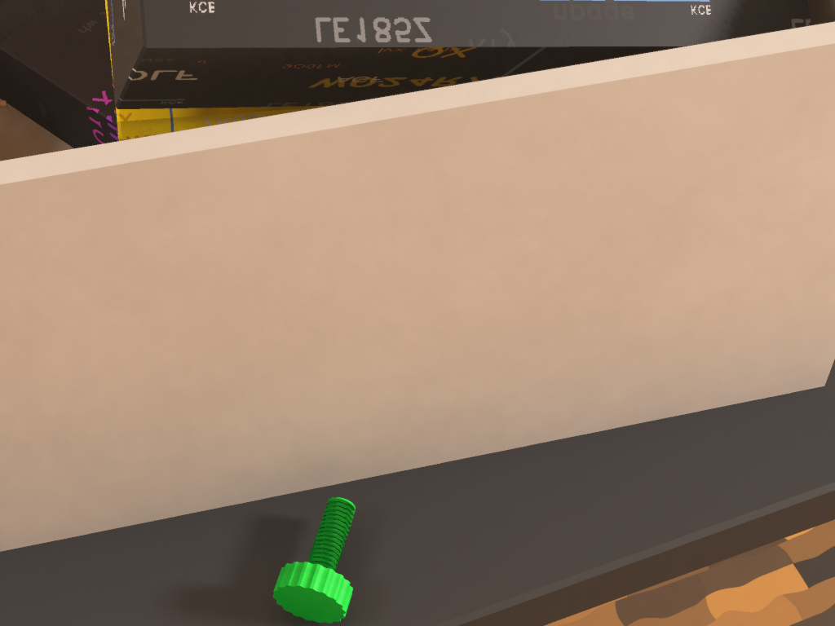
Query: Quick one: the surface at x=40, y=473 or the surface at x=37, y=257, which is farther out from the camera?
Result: The surface at x=40, y=473 is the more distant one.
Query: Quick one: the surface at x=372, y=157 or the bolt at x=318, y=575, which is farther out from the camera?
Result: The bolt at x=318, y=575 is the more distant one.
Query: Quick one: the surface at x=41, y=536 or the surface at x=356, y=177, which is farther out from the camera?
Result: The surface at x=41, y=536 is the more distant one.
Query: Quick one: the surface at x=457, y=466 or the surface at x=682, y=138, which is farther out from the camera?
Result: The surface at x=457, y=466 is the more distant one.
